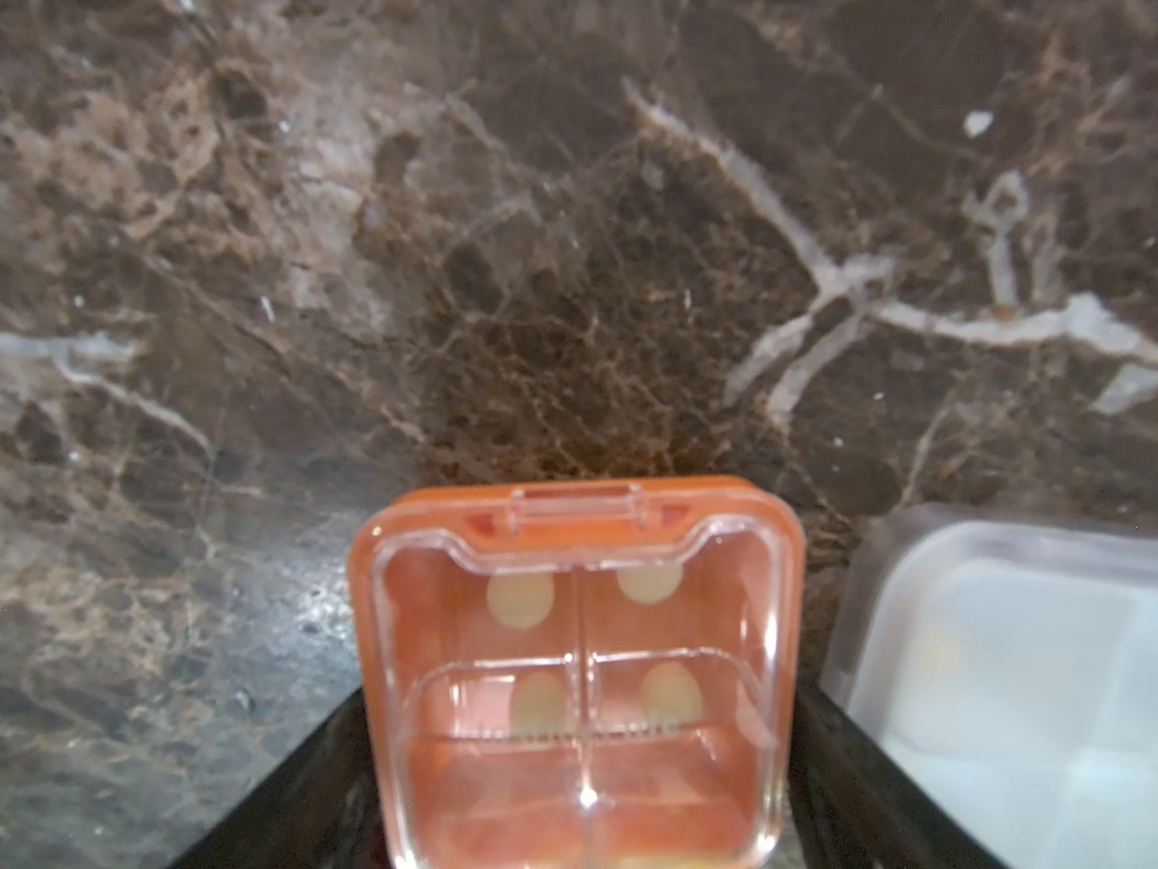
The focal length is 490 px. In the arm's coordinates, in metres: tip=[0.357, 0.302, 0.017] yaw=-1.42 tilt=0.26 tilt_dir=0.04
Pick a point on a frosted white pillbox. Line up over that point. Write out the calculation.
Frosted white pillbox: at (1057, 668)
Going straight down, the gripper lands at: (588, 708)
Error right in the picture ≈ 0.078 m
Error up in the picture ≈ 0.018 m
Picture right, in the arm's axes = (cos(yaw), sin(yaw)) = (cos(-1.42), sin(-1.42)) = (0.150, -0.989)
Picture up, in the arm's axes = (-sin(yaw), cos(yaw)) = (0.989, 0.150)
Move = error right × picture right + error up × picture up = 0.078 × (0.150, -0.989) + 0.018 × (0.989, 0.150) = (0.030, -0.074) m
Target = tip + move = (0.357, 0.302) + (0.030, -0.074) = (0.387, 0.228) m
Distance to move = √(0.030² + (-0.074)²) = 0.080 m
Lined up already (within 0.02 m)? 0.080 ≥ 0.02, so no
